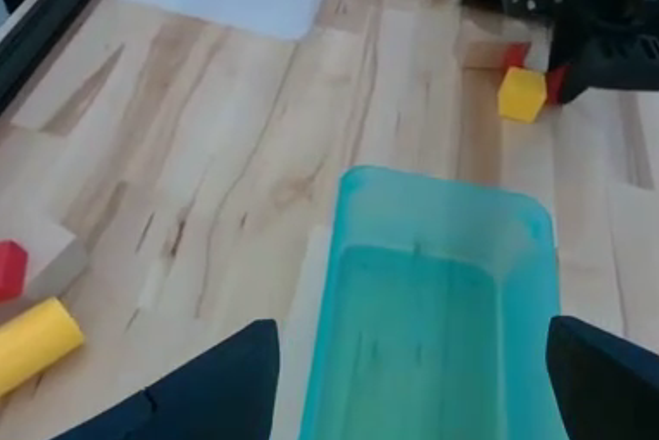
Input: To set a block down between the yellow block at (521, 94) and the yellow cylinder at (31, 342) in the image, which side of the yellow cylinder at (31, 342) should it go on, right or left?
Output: right
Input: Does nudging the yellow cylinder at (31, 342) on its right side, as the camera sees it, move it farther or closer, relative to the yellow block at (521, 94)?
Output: farther
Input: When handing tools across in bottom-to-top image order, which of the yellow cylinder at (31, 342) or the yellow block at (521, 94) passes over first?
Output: the yellow cylinder
